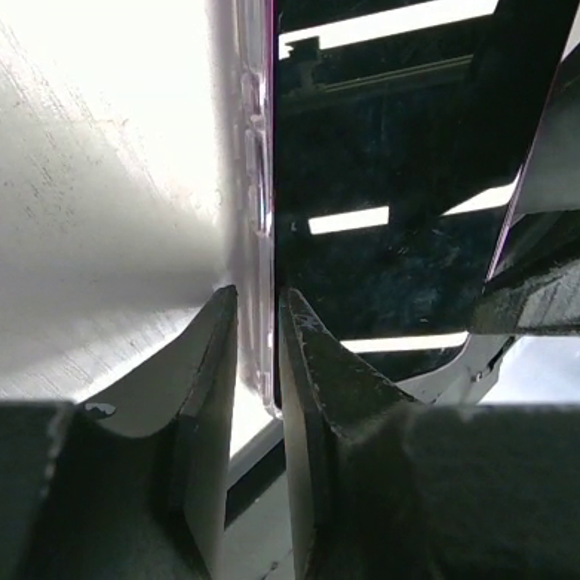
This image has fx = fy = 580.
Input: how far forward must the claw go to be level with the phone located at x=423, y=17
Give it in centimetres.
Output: 2.5 cm
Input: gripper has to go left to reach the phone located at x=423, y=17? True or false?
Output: false
